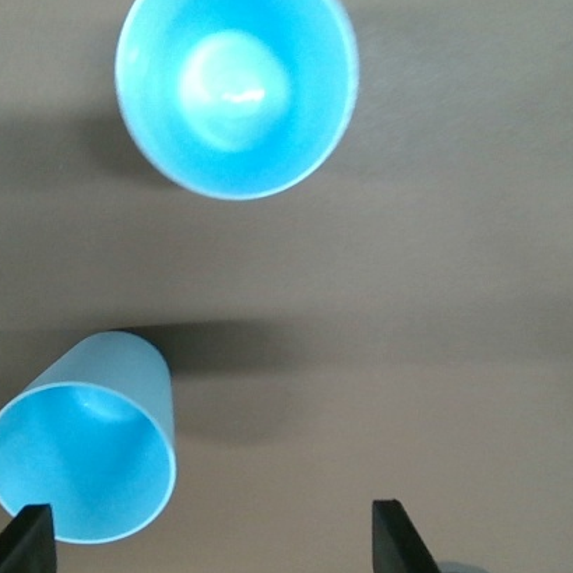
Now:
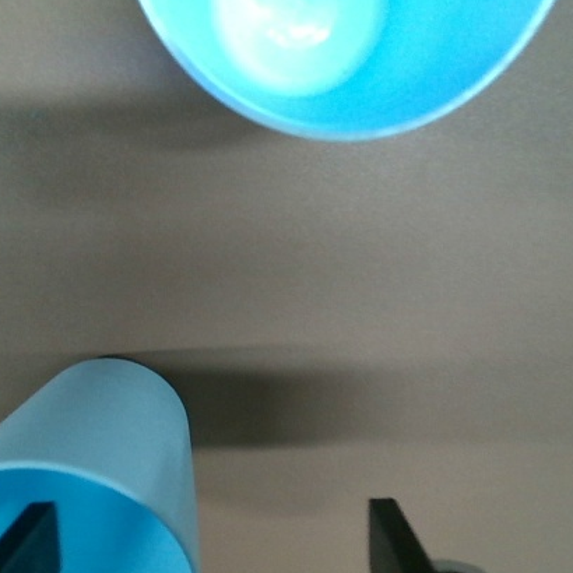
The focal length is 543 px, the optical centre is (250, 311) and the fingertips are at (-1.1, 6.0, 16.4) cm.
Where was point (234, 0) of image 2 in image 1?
[191, 91]
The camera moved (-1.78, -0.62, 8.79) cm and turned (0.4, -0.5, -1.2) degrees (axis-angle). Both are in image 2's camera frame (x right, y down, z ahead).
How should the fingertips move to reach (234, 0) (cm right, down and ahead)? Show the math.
Match in image 1: (191, 91)
Lens distortion: small
Corrected for the turn = (191, 91) rotated by (-0.4, 0.5, 1.2) degrees = (201, 94)
Parallax in y = 94 - 0 = 94 px
Pixels from centre = 94 - 311 = -217 px
Depth = (focal length * move down - pixels from centre * move ahead) / parallax = (543 * (-0.62) - (-217) * 8.79) / 94 = (-336.66 - (-1907.43)) / 94 = 1570.77 / 94 = 16.7 cm
Right of the camera = (x - centre x) * depth / focal length = (234 - 250) * 16.7 / 543 = -0.5 cm
Down from the camera = (y - centre y) * depth / focal length = (0 - 311) * 16.7 / 543 = -9.6 cm
From the fingertips = (right, down, depth) - fingertips = (-0.5, -9.6, 16.7) - (-1.1, 6.0, 16.4) = (0.6, -15.6, 0.3) cm
Would closing now pinch that exact spot? no
